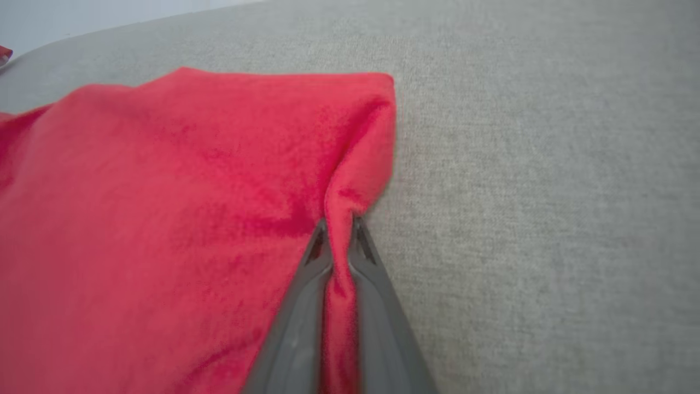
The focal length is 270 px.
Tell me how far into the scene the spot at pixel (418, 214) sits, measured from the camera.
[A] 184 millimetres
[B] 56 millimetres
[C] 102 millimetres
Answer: [C]
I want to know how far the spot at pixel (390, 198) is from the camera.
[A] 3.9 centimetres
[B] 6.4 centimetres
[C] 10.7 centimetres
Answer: [C]
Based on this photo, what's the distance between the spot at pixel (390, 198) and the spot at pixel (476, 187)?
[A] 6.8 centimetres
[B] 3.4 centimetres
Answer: [B]
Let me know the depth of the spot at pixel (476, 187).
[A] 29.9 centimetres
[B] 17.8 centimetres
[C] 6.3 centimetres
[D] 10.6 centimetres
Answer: [D]
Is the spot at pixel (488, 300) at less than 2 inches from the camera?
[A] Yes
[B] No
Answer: [B]
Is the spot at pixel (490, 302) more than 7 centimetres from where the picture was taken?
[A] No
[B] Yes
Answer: [B]
